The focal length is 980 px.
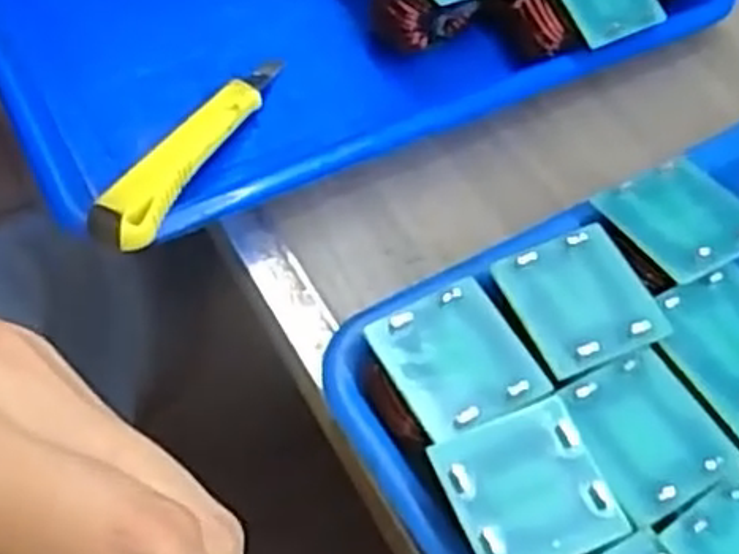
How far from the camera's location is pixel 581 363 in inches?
13.47

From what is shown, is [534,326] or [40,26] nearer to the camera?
[534,326]

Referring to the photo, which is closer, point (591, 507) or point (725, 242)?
point (591, 507)

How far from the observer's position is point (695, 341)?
1.163 ft

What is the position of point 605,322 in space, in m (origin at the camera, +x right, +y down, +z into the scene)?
(0.078, 0.014, 0.350)

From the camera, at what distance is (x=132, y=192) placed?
35.2cm

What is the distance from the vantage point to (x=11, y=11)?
0.432 meters

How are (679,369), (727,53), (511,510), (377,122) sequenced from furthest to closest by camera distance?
(727,53) → (377,122) → (679,369) → (511,510)

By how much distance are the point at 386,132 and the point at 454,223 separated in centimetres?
4.7

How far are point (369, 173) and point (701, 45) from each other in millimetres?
185

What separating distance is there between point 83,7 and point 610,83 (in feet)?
0.820

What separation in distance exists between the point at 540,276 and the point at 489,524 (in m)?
0.093

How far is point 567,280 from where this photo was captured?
35.8 centimetres

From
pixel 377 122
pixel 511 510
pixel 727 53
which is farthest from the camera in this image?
pixel 727 53

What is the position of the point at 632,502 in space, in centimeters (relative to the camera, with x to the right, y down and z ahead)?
(7.8, 6.7, 31.9)

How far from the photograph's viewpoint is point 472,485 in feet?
1.024

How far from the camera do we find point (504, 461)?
319 mm

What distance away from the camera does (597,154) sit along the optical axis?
0.449m

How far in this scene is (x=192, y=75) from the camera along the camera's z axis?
0.431 meters

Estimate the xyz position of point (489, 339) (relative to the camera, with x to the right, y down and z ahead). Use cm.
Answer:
(3.8, 2.0, 33.8)

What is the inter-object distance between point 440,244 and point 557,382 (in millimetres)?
91

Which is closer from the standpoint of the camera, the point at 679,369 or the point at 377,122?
the point at 679,369

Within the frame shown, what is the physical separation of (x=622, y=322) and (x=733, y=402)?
0.138 ft
